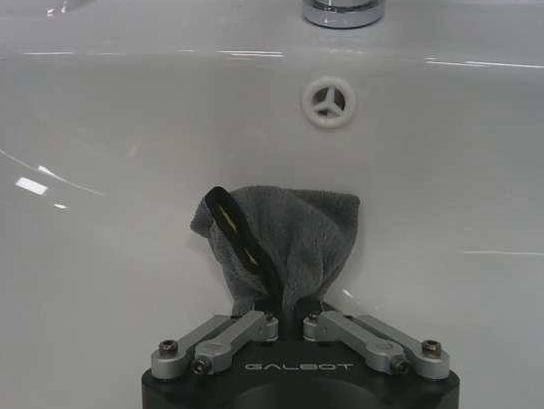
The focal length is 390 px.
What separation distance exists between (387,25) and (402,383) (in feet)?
0.649

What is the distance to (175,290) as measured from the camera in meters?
0.248

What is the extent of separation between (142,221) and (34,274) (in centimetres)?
7.6

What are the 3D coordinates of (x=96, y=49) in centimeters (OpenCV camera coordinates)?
(-10.6, -9.3, 23.5)

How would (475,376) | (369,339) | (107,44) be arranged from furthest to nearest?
(107,44) → (475,376) → (369,339)

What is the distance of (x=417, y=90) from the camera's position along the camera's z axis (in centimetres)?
20.8

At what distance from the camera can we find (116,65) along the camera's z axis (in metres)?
0.233

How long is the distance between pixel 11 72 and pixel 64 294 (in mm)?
143

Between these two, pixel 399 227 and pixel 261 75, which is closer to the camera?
pixel 261 75

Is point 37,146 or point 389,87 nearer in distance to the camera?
point 389,87

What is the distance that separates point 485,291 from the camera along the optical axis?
0.224 metres

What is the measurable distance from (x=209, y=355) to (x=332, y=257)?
9.9 cm

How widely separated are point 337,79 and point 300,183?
66 mm

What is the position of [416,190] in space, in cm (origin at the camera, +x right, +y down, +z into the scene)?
(8.5, -0.8, 23.1)

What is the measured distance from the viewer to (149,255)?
258mm

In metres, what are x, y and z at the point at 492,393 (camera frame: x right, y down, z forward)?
(0.112, 0.096, 0.196)

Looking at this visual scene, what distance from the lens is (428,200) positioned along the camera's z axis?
0.232 meters

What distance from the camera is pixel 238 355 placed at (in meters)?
0.128

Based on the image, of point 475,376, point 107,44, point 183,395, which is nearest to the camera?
point 183,395

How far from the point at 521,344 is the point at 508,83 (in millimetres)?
137

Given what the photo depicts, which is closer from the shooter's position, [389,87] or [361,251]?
[389,87]

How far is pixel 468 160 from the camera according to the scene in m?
0.217

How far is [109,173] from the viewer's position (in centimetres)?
25.8
